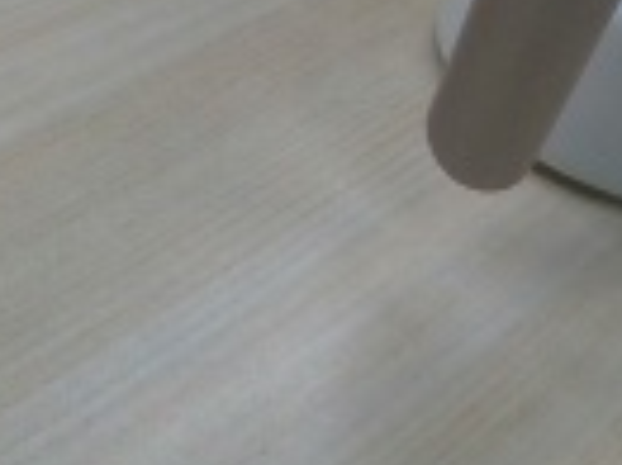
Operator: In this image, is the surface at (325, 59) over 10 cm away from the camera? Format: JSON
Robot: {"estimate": true}
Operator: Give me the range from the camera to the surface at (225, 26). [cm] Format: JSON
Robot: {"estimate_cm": 20.8}
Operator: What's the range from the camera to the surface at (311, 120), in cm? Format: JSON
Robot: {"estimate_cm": 19.4}
